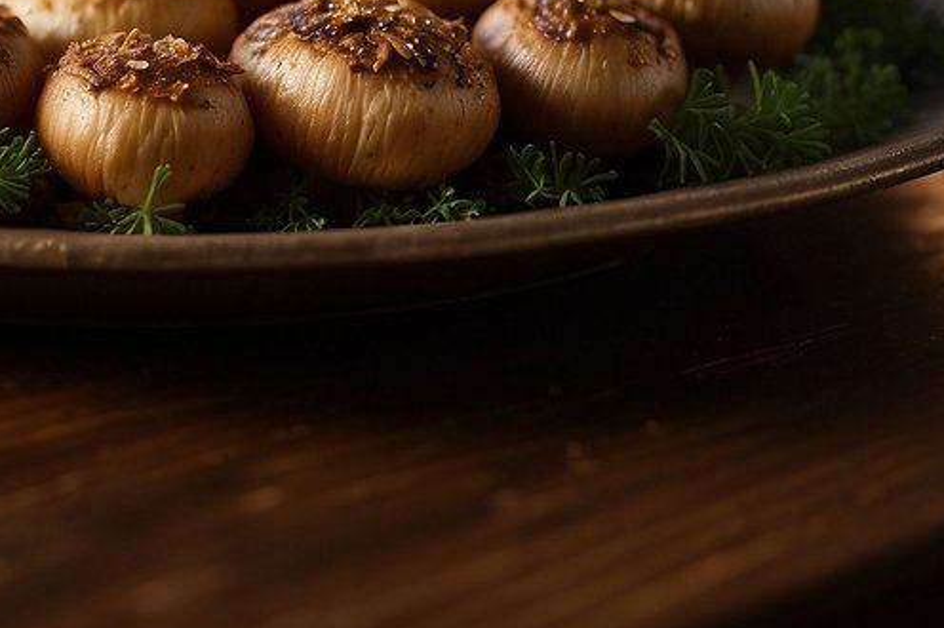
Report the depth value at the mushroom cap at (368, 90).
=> Estimated at 22.7 inches.
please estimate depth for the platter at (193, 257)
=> It's about 21.7 inches away.
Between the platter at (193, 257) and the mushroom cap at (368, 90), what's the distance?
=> It comes to 1.7 inches.
